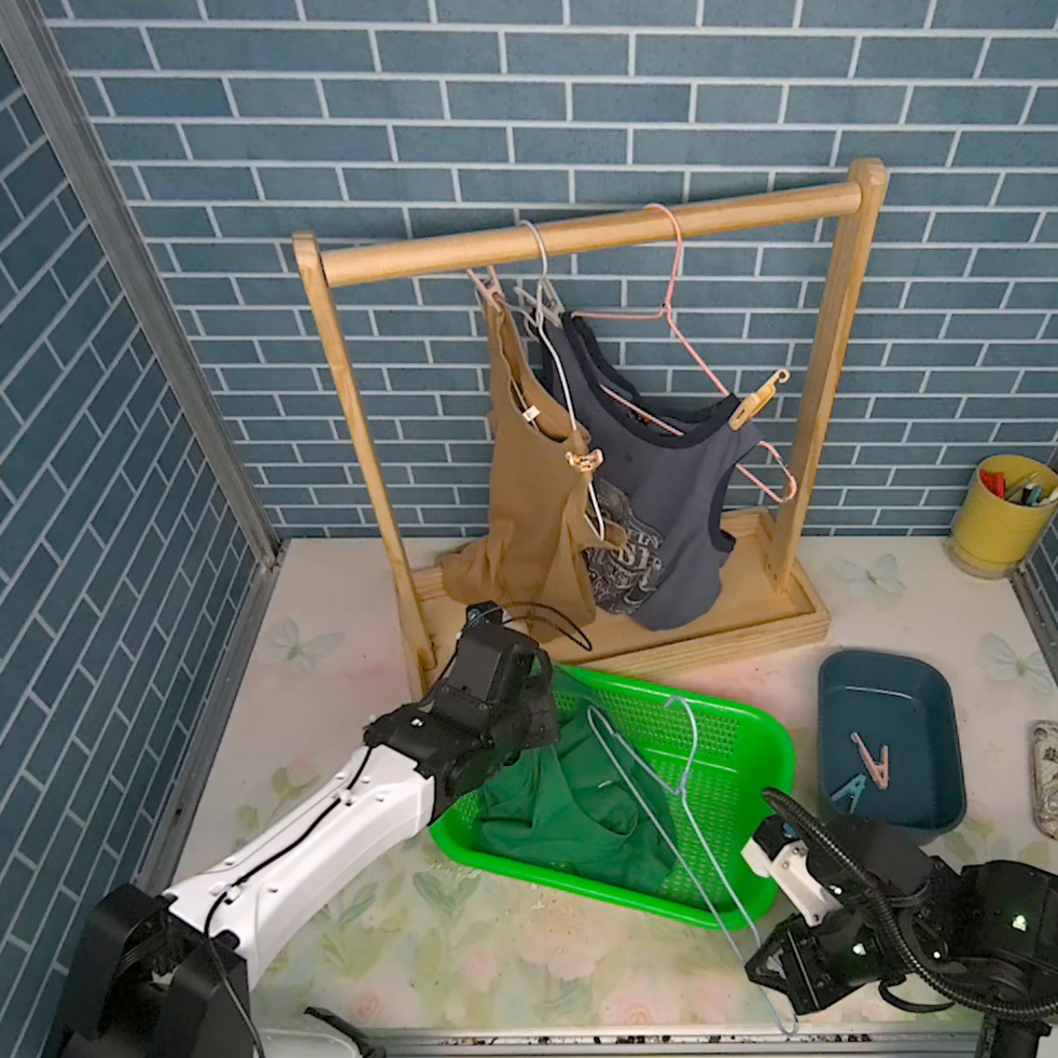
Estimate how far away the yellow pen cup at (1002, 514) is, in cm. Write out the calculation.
Endpoints: (964, 495), (1039, 533)
Physical size ≈ 12.6 cm
Size in pixels = √((1039 − 964)² + (533 − 495)²) = 84 px
Focal length ≈ 790 px
Depth = focal length × physical size ÷ size in pixels = 790 × 12.6 ÷ 84 = 118.5 cm
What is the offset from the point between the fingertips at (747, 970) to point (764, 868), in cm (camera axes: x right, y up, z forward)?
1.0, 9.9, -2.8
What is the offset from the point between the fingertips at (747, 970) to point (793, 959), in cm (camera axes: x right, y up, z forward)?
2.0, 5.0, -9.2
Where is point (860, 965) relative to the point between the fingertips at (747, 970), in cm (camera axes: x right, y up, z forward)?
6.8, 5.1, -10.6
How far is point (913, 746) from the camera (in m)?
0.997
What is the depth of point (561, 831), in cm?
85.5
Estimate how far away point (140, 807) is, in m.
0.948
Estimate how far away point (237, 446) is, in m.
1.119
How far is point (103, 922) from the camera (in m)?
0.427
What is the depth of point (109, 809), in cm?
88.6
